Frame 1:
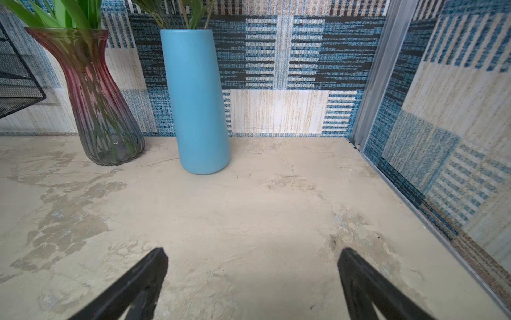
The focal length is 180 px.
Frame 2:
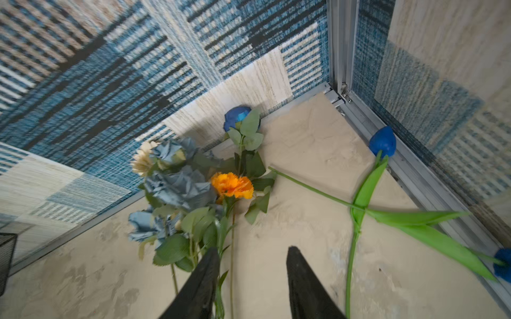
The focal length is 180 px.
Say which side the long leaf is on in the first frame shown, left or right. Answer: left
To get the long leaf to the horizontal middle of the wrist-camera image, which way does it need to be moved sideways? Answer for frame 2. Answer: left
